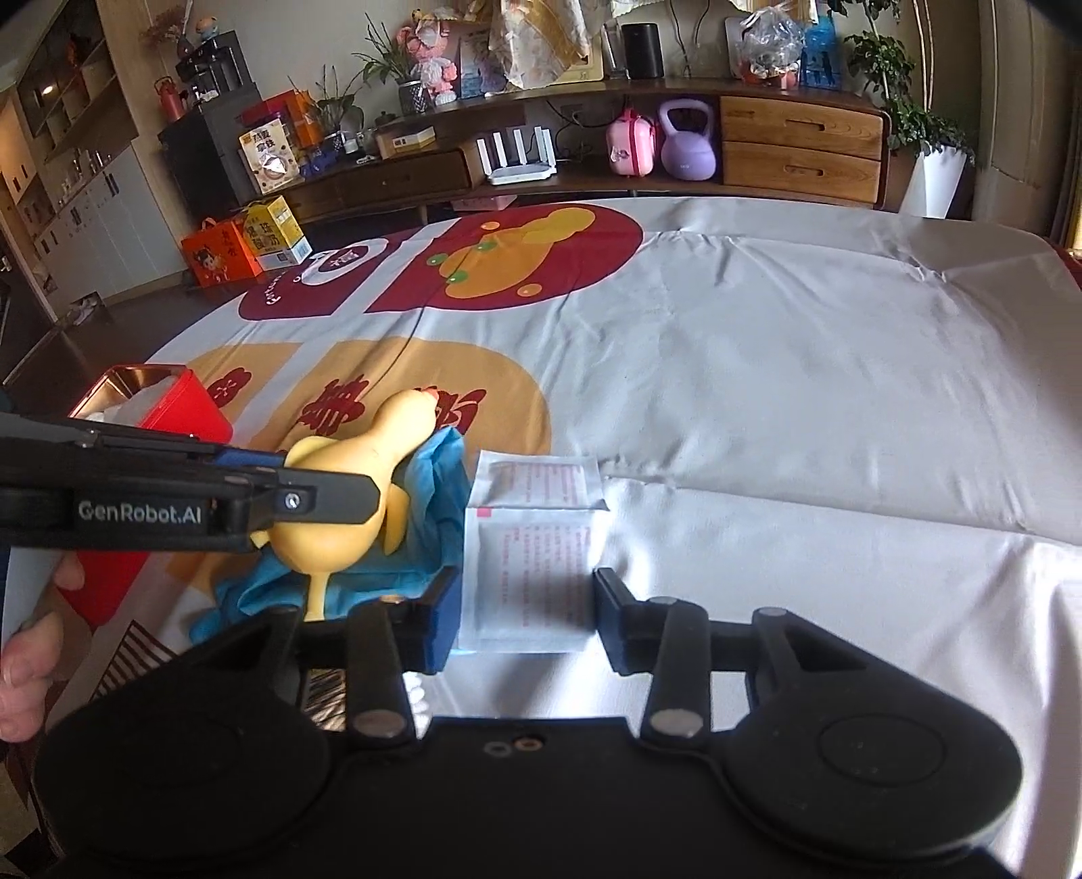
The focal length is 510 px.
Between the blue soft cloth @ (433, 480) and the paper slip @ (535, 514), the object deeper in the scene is the blue soft cloth.
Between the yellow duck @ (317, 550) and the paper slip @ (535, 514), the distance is 0.084 metres.
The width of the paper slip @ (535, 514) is 0.040 metres.
